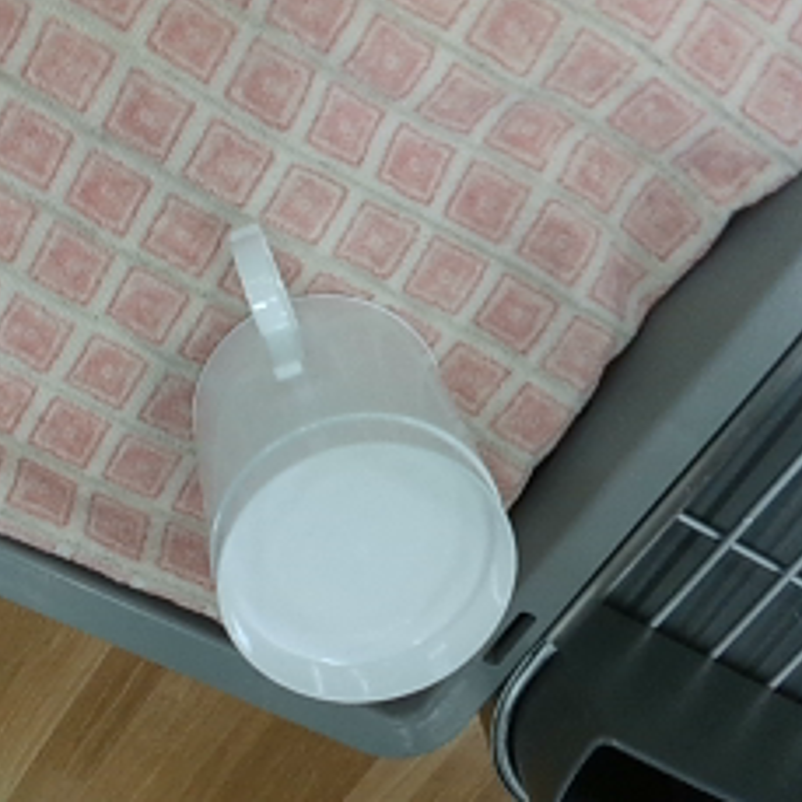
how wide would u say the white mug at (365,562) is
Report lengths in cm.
6.3 centimetres
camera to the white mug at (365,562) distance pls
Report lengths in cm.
23.6 centimetres
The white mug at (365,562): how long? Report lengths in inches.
4.1 inches
